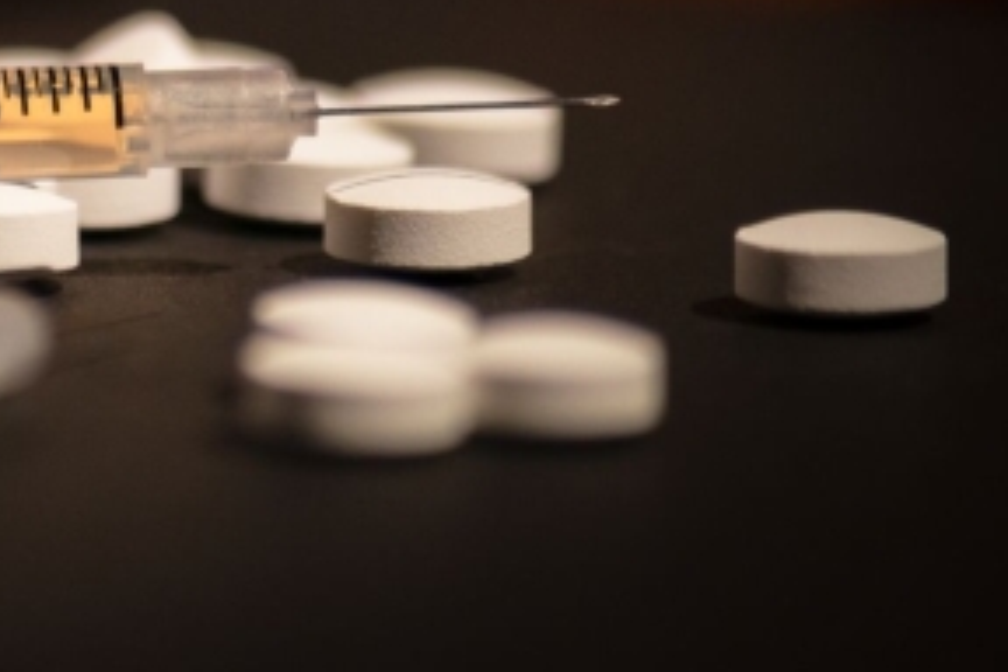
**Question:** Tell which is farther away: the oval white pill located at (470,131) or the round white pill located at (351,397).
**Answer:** The oval white pill is more distant.

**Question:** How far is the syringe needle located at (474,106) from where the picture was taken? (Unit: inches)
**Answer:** The depth is 8.2 in.

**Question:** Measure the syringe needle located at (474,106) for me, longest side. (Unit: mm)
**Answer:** I make the syringe needle located at (474,106) about 13 mm.

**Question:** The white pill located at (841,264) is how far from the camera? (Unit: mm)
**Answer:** 206 mm.

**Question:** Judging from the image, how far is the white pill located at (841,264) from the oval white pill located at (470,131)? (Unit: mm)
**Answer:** approx 26 mm

